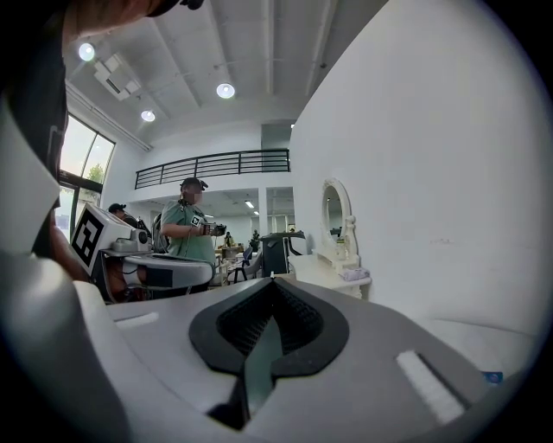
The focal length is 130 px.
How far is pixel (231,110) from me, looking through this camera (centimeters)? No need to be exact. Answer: 403 centimeters
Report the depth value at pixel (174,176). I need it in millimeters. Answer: 3873 millimeters
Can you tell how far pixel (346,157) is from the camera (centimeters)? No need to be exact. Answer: 99 centimeters
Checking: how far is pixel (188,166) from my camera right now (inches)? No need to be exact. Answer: 154 inches
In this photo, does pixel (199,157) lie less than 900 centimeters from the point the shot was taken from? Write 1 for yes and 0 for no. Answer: 1
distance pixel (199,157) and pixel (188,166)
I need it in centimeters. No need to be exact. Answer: 50 centimeters
